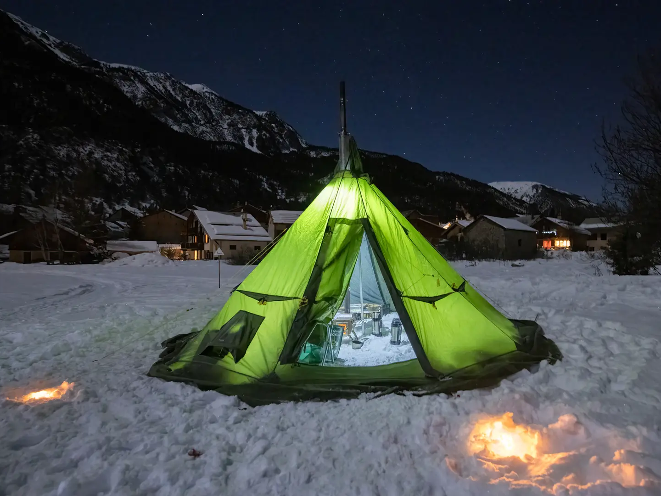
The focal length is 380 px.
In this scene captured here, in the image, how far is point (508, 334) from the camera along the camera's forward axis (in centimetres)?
528

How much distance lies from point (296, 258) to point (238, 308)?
3.72 ft

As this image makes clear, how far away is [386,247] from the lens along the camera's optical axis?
5.39 m

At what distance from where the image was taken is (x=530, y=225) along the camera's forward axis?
55653mm

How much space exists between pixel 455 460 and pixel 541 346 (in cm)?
313

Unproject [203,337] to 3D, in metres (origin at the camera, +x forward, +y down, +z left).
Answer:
(5.74, 1.29, 1.81)

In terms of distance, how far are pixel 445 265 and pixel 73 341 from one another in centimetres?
662

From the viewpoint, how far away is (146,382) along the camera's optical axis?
492 cm

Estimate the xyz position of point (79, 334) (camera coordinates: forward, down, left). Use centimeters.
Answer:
(770, 164, 471)

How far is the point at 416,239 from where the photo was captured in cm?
589

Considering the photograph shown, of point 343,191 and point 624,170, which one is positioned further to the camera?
point 624,170

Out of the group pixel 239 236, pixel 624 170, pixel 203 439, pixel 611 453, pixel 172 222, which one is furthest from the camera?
pixel 172 222

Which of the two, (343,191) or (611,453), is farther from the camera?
(343,191)

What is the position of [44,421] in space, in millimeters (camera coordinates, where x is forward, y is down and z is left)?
(3977, 1686, 2748)

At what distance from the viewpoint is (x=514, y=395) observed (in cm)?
383

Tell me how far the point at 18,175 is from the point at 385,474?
3284 inches

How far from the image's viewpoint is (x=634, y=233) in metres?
14.1

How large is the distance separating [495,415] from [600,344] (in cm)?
321

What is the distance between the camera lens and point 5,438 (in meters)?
3.67

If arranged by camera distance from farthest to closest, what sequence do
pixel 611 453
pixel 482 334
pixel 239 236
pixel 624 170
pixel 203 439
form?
pixel 239 236
pixel 624 170
pixel 482 334
pixel 203 439
pixel 611 453

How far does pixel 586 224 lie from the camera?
55.2 meters

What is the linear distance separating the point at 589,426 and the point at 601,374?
1.67 metres
